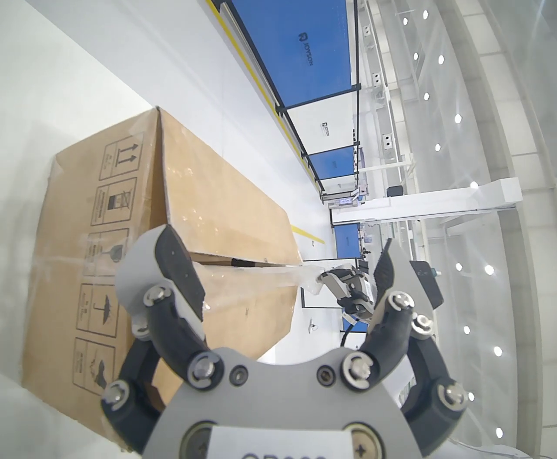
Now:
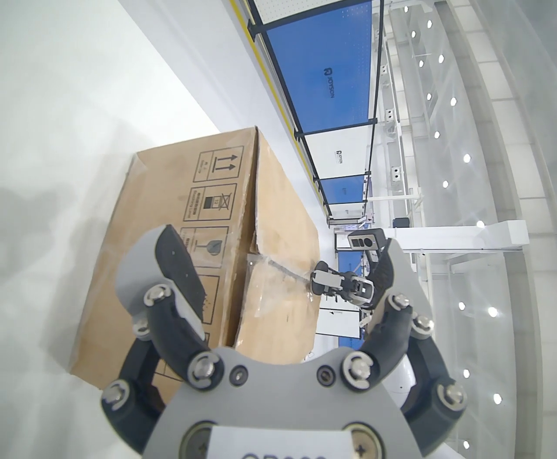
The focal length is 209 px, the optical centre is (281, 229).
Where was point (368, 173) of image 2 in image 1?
[357, 143]
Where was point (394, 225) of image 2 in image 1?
[388, 194]
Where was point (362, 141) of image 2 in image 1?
[348, 109]
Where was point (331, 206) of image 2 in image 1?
[323, 181]
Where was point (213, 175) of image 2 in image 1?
[116, 170]
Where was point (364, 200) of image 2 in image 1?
[356, 171]
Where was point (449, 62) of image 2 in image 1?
[434, 18]
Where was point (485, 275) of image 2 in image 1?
[481, 236]
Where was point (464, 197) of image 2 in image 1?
[457, 159]
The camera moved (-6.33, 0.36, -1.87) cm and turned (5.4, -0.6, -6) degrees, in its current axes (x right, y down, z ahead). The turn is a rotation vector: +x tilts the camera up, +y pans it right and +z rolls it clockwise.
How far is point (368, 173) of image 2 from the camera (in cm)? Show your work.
Match in image 1: (357, 143)
Lens distortion: small
Corrected for the turn = (357, 143) rotated by (-5.4, 0.6, 6) degrees = (364, 173)
Shift in x = 364 - 368 = -4 px, too small to triangulate
Depth by eye ≈ 340.2 cm
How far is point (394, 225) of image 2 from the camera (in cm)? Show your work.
Match in image 1: (388, 194)
Lens distortion: small
Corrected for the turn = (388, 194) rotated by (-5.4, 0.6, 6) degrees = (392, 225)
Shift in x = 392 - 394 = -2 px, too small to triangulate
Depth by eye ≈ 555.7 cm
